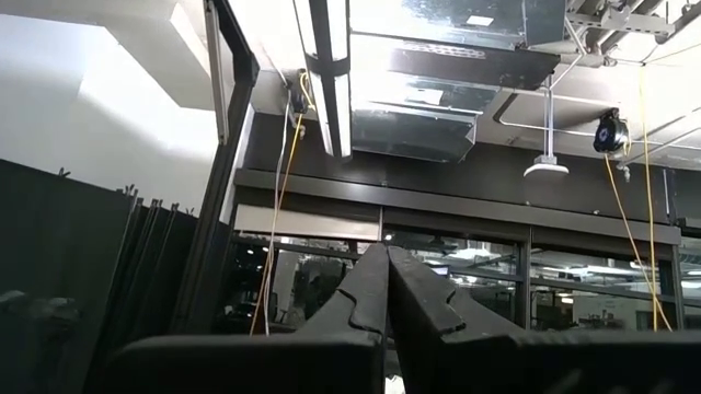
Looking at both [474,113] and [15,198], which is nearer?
[15,198]

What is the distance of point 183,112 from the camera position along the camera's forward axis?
11.104ft

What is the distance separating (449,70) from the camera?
2.29 meters

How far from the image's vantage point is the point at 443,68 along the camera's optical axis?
2.28 m

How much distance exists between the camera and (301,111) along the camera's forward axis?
3.60m

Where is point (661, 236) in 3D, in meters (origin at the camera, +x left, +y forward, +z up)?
(-3.233, 3.737, -0.423)

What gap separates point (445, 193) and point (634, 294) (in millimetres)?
2295

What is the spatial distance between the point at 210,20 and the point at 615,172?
4.45m

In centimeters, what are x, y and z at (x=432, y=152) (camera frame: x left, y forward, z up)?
(-74.8, 355.2, 44.6)

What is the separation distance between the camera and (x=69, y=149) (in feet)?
8.25

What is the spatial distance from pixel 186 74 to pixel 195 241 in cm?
280.0

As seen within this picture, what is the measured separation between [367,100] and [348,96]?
833 millimetres

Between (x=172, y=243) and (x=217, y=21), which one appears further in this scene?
(x=172, y=243)

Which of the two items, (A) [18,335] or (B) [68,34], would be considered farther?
(B) [68,34]

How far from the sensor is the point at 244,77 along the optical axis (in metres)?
0.86

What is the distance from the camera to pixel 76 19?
2.69 metres

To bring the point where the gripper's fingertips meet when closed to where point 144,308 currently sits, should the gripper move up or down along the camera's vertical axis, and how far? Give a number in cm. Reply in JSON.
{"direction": "down", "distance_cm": 83.4}

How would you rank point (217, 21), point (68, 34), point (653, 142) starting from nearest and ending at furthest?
point (217, 21) → point (68, 34) → point (653, 142)

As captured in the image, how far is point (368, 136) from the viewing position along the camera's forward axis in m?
3.44

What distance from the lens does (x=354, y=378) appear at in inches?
1.42

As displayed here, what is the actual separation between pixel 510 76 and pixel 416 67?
602 mm

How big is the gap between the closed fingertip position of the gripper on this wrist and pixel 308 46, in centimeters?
166.0

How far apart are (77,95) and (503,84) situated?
3.05m

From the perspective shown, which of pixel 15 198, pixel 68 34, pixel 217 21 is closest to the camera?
pixel 217 21

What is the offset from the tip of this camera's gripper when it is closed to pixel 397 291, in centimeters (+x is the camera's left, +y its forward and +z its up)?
(0.1, -2.3, -0.5)

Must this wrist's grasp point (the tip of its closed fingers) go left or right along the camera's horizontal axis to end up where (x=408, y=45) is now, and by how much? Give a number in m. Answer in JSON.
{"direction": "right", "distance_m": 0.293}

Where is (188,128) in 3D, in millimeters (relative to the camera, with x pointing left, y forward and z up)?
(1631, 3422, 666)
